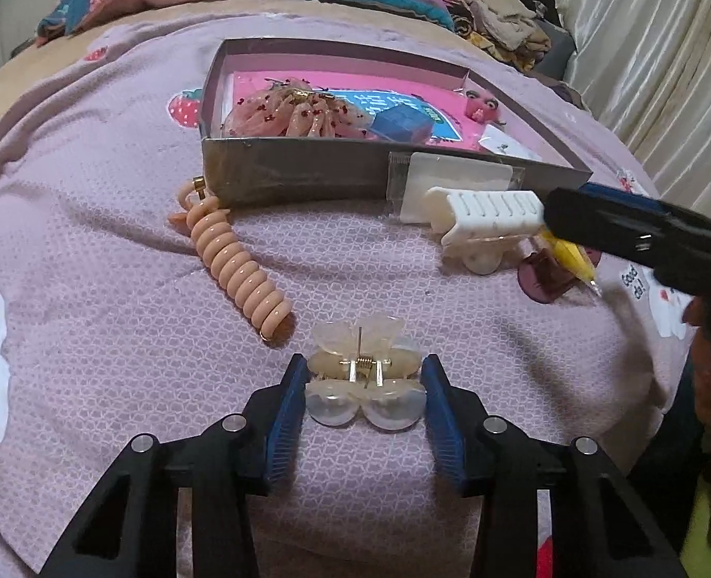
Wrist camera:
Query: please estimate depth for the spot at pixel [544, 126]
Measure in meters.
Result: 0.256 m
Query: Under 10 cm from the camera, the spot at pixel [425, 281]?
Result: No
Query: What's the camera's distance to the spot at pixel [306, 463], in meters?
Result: 0.095 m
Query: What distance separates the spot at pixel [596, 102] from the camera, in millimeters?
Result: 1169 mm
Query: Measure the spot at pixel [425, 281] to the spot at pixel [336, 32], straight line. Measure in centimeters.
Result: 51.0 cm
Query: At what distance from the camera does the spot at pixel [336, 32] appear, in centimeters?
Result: 41.2 cm
